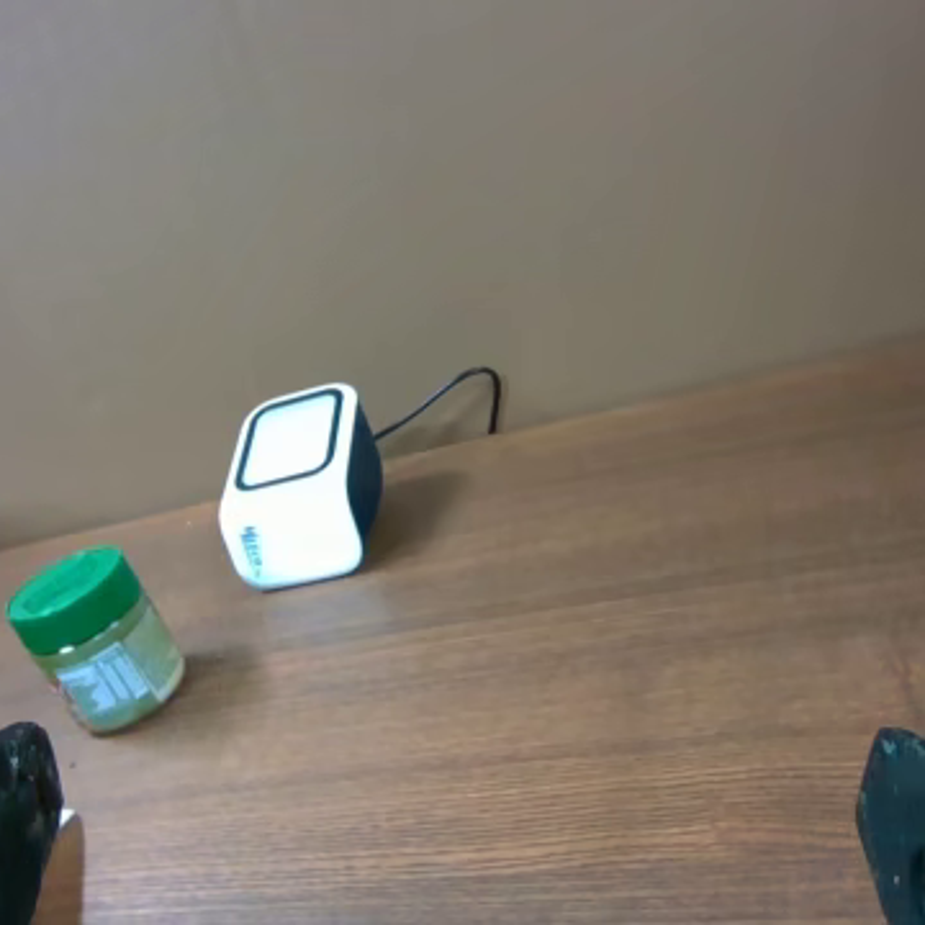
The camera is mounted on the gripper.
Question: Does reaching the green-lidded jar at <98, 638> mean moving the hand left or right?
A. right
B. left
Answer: B.

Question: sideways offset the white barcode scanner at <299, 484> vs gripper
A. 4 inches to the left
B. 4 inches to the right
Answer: A.

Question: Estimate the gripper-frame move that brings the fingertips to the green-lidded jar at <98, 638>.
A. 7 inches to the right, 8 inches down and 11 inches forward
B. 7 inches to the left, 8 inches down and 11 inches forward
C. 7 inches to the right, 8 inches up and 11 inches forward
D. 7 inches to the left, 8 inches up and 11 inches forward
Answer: B.

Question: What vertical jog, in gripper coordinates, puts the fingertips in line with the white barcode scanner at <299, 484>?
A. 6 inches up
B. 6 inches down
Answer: B.

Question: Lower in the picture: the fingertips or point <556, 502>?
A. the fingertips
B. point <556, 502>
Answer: A.

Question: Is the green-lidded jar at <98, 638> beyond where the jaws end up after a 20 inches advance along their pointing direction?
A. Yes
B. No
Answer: B.

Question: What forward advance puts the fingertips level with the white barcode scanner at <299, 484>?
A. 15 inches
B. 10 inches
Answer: A.

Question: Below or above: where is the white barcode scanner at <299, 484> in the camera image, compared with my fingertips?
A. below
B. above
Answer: B.

